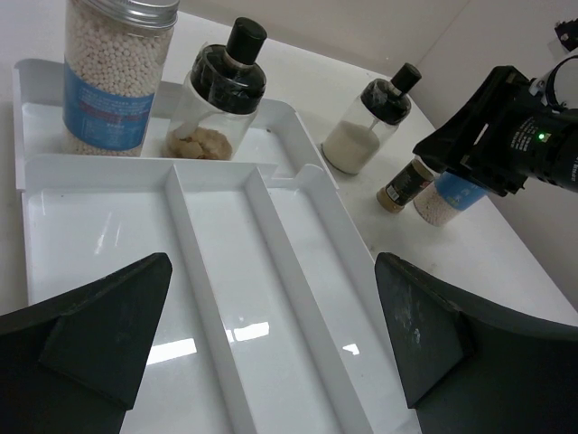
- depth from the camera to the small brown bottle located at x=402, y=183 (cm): 44
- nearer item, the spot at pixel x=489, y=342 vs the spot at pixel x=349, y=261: spot at pixel x=489, y=342
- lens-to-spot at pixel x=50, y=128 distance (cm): 29
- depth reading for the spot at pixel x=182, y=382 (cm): 23
